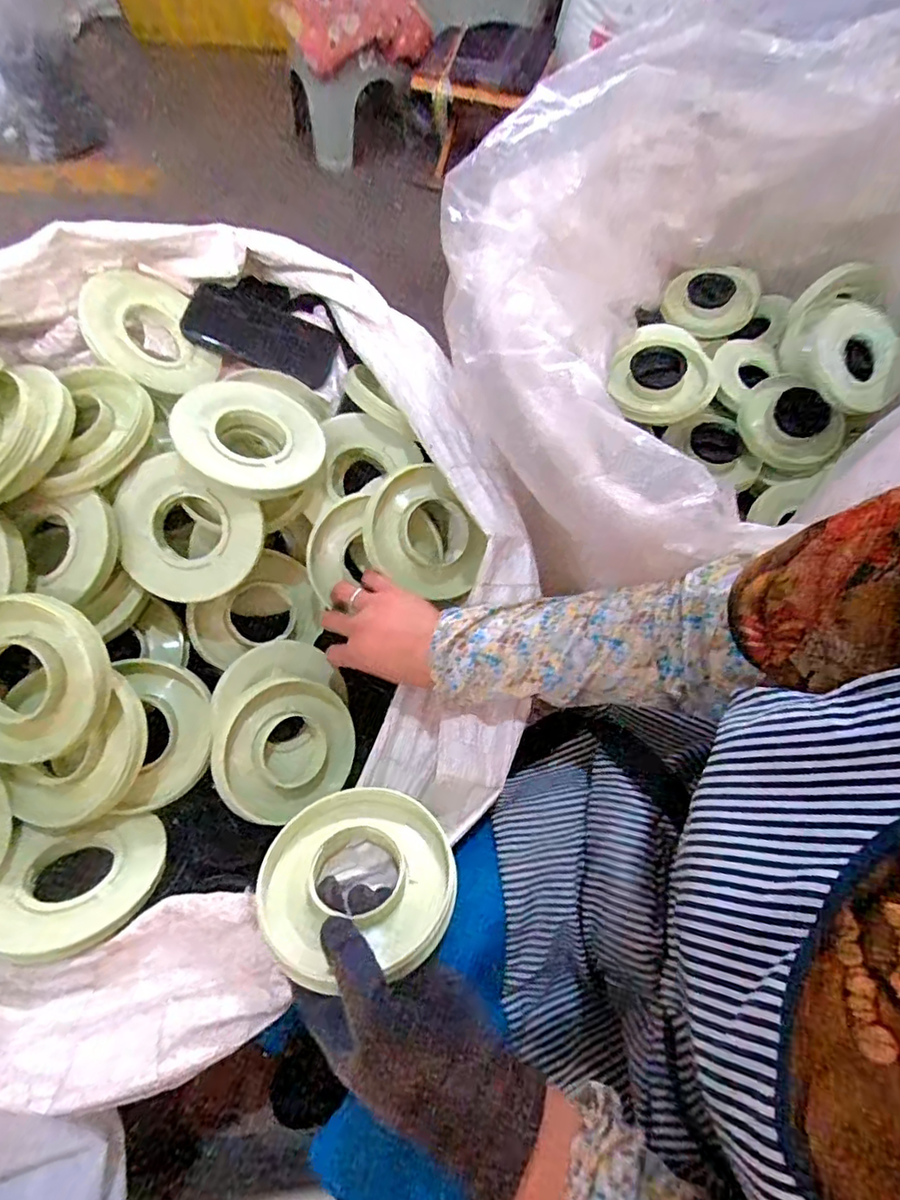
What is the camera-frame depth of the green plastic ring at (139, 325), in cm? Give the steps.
Edges: (94, 356), (216, 356)
Actual span across the line of sight ≈ 12.5 cm
Span in the image = 216 − 94 = 122 px
Focal length ≈ 560 px
Depth = focal length × actual span / span in the image = 560 × 12.5 / 122 = 57.4 cm
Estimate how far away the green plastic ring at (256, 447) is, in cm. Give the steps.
Edges: (171, 439), (326, 440)
Actual span across the line of sight ≈ 14.3 cm
Span in the image = √((326 − 171)² + (440 − 439)²) = 155 px
Depth = focal length × actual span / span in the image = 560 × 14.3 / 155 = 51.7 cm
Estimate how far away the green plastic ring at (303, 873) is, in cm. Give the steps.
Edges: (336, 792), (336, 996)
Actual span across the line of sight ≈ 13.9 cm
Span in the image = 996 − 792 = 204 px
Depth = focal length × actual span / span in the image = 560 × 13.9 / 204 = 38.2 cm
